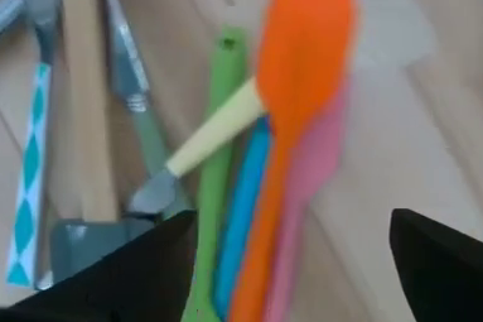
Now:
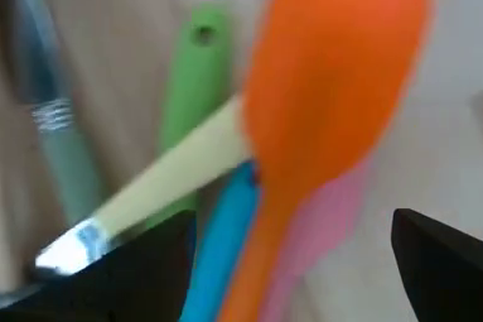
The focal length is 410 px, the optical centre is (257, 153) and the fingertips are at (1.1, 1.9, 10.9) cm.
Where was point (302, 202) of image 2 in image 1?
[299, 134]
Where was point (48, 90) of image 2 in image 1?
[134, 85]
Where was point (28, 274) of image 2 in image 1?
[127, 211]
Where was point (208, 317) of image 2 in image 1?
[243, 238]
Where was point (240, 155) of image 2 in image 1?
[258, 110]
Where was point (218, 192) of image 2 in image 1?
[247, 140]
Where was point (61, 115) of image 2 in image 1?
[143, 101]
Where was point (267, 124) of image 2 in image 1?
[273, 89]
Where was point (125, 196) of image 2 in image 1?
[185, 148]
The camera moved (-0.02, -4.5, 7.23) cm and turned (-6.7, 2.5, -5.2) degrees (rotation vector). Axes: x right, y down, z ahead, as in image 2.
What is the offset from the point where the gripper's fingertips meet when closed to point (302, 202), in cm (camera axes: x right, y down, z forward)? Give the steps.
Same point in image 1: (299, 134)
Lens distortion: small
Corrected for the turn = (299, 134) rotated by (6.7, -2.5, 5.2) degrees = (285, 89)
Parallax in y = 89 - 202 = -113 px
Pixels from centre = 89 - 153 = -64 px
Depth = (focal length * move down - pixels from centre * move ahead) / parallax = (410 * (-4.5) - (-64) * 7.23) / (-113) = (-1845 - (-462.72)) / (-113) = -1382.28 / (-113) = 12.2 cm
Right of the camera = (x - centre x) * depth / focal length = (302 - 257) * 12.2 / 410 = 1.3 cm
Down from the camera = (y - centre y) * depth / focal length = (202 - 153) * 12.2 / 410 = 1.5 cm
Offset = (right, down, depth) - fingertips = (1.3, 1.5, 12.2) - (1.1, 1.9, 10.9) = (0.2, -0.4, 1.3) cm
Would the fingertips close on that exact spot? maybe
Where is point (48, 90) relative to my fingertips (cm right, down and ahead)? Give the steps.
Same point in image 1: (134, 85)
Lens distortion: small
Corrected for the turn = (134, 85) rotated by (6.7, -2.5, 5.2) degrees = (120, 21)
Parallax in x = 120 - 48 = 72 px
Pixels from centre = 120 - 257 = -137 px
Depth = (focal length * move right - pixels from centre * move ahead) / parallax = (410 * (-0.02) - (-137) * 7.23) / 72 = (-8.2 - (-990.51)) / 72 = 982.31 / 72 = 13.6 cm
Right of the camera = (x - centre x) * depth / focal length = (48 - 257) * 13.6 / 410 = -6.9 cm
Down from the camera = (y - centre y) * depth / focal length = (90 - 153) * 13.6 / 410 = -2.1 cm
Offset = (right, down, depth) - fingertips = (-6.9, -2.1, 13.6) - (1.1, 1.9, 10.9) = (-8.0, -4.0, 2.7) cm
Would the fingertips close on that exact spot? no
